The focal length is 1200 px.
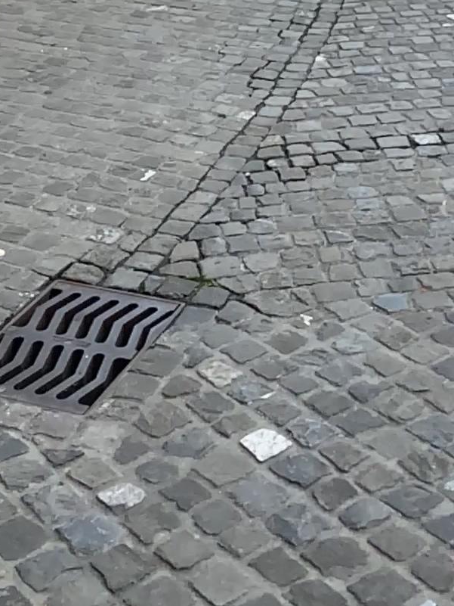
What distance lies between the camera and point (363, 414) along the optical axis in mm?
2633

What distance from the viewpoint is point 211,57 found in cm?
472

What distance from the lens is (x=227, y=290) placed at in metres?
3.16

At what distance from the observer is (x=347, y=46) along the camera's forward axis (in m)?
4.80

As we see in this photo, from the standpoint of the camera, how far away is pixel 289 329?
2.97m

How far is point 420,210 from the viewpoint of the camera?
3.52 m

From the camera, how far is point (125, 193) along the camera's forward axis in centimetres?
369

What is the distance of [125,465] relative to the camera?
2526 mm

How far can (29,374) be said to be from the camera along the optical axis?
9.32 ft
